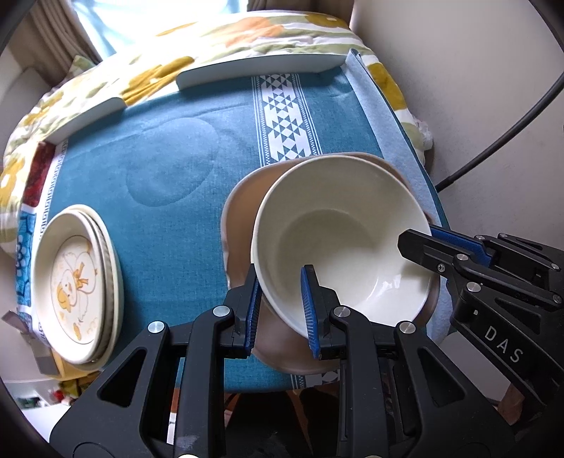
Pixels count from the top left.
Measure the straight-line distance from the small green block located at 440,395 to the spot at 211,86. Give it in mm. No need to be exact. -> No small green block in this image.
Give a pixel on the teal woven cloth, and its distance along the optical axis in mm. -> 169,148, 215 mm
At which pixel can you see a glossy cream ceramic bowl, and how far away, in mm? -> 338,243, 133 mm
